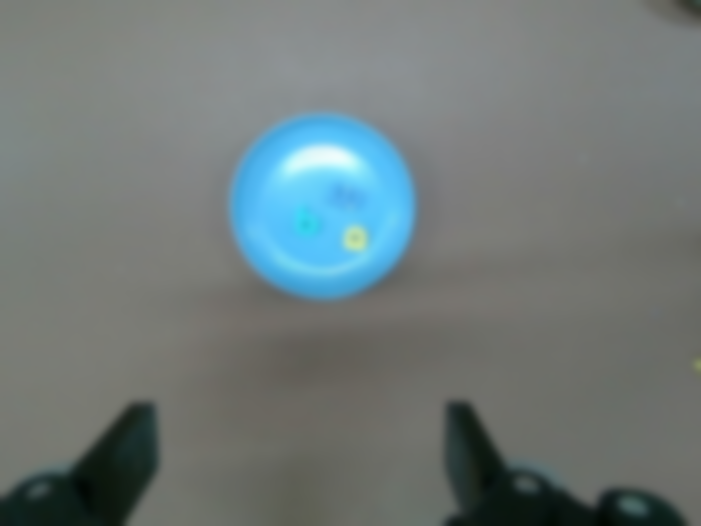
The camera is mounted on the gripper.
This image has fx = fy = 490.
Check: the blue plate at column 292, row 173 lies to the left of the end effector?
Yes.
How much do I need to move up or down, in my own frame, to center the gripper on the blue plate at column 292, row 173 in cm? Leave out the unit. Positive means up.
8.8
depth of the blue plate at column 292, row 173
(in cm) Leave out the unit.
54.2
